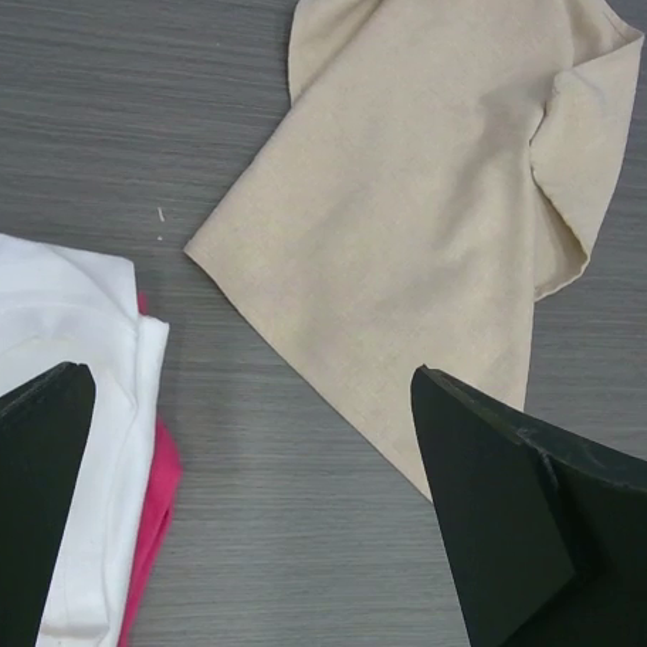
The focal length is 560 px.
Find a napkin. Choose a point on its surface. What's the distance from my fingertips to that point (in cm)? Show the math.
Where the fingertips would meet: at (251, 377), depth ≈ 14.9 cm
Napkin: at (433, 207), depth ≈ 42.9 cm
Forward = object depth - fingertip depth = 42.9 - 14.9 = 28.0 cm
Right of the fingertips ≈ 13.4 cm
Down from the fingertips ≈ -9.7 cm
Distance = sqrt(forward^2 + right^2 + down^2) = sqrt(28.0^2 + 13.4^2 + (-9.7)^2) = 32.5 cm
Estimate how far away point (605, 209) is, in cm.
45.5
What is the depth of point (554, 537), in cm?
7.9
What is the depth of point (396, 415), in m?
0.392
